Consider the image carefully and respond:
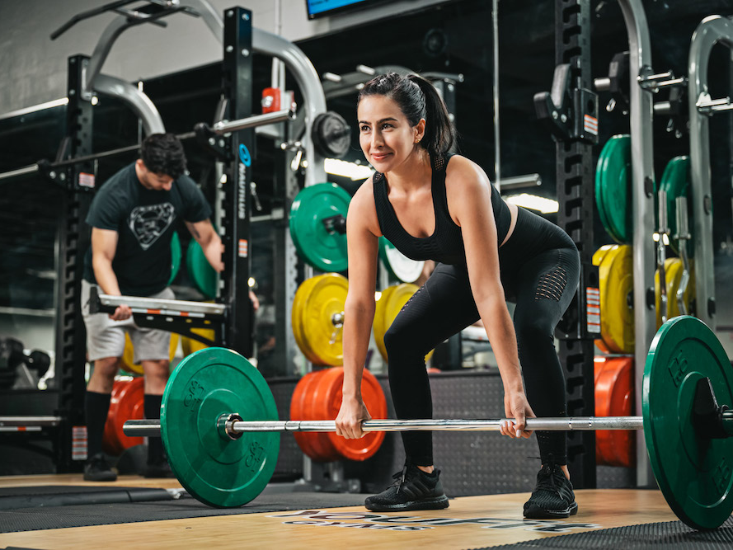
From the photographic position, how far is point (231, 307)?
4036mm

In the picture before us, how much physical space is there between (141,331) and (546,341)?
241 cm

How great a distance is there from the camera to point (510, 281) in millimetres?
2370

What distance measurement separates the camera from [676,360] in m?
1.79

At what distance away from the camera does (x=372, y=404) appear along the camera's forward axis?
3.84m

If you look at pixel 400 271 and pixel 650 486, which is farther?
pixel 400 271

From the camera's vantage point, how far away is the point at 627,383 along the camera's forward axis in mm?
3459

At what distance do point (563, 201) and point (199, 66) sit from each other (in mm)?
3702

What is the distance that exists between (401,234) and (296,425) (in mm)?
569

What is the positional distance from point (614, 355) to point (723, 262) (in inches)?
34.2

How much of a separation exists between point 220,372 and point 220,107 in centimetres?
175

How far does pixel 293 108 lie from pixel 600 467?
1933mm

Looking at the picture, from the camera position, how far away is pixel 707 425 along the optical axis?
5.98 ft

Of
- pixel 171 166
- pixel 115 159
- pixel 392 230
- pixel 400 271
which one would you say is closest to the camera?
pixel 392 230

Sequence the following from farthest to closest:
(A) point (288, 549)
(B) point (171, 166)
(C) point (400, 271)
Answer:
(C) point (400, 271) > (B) point (171, 166) > (A) point (288, 549)

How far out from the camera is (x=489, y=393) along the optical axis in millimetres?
3821

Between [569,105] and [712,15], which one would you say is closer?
[569,105]

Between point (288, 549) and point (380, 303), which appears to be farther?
point (380, 303)

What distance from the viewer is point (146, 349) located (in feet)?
13.4

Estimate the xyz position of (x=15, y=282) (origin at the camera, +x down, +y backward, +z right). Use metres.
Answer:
(0.07, -8.24, -3.13)

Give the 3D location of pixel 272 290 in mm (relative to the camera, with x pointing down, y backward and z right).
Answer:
(125, -7373, -750)

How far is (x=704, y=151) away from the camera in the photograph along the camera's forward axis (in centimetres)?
375

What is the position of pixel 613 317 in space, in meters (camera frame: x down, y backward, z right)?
(0.16, -3.50, 0.93)
